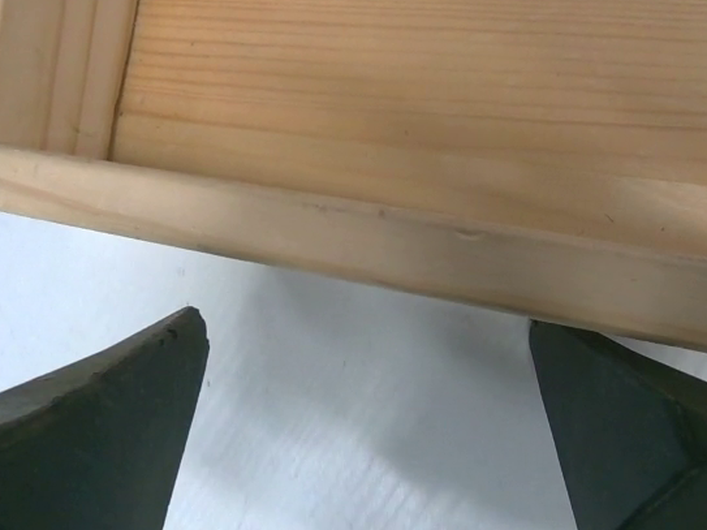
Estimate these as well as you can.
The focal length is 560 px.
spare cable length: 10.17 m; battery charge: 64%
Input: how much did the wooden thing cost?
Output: i can't tell what it cost from a photo.
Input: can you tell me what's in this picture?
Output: it's a close-up of a light wooden piece with a rounded edge above a shiny pale grey surface, with two dark gripper fingers at the bottom corners.
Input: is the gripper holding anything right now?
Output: no, there's nothing held between its fingers, though the right one is right by the wooden edge and might be touching it.
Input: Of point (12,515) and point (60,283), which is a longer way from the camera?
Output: point (60,283)
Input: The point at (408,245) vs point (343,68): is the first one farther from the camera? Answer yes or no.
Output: no
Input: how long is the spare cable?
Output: the spare cable is 10.17 m long.
